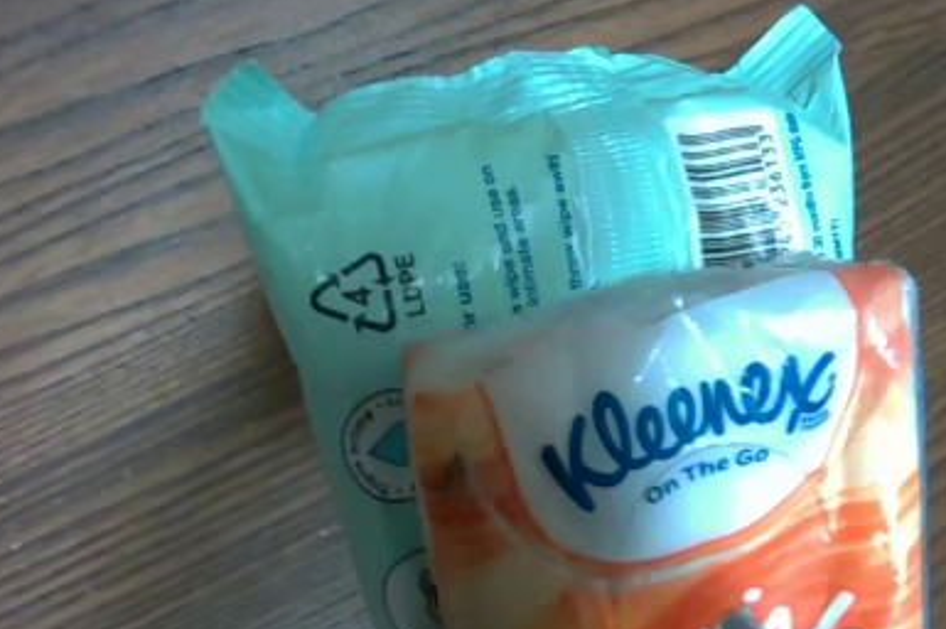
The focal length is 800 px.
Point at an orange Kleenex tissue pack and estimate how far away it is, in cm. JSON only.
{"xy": [667, 431], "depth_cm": 7.4}
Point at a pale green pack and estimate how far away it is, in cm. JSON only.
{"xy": [504, 185], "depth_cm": 8.9}
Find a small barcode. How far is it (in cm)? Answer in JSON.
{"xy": [728, 156], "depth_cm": 10.1}
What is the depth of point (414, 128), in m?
0.090
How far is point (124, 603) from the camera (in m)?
0.186
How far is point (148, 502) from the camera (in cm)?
18.3
